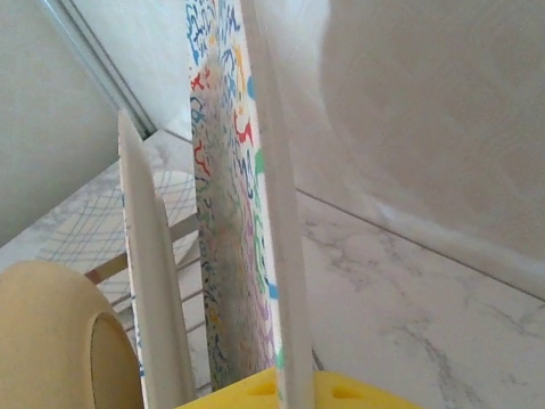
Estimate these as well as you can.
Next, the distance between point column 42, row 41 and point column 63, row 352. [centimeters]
65.7 cm.

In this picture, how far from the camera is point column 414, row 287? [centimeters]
35.5 cm.

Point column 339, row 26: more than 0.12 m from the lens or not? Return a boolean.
True

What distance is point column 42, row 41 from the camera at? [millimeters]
713 mm.

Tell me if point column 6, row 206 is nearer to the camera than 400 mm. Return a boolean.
False

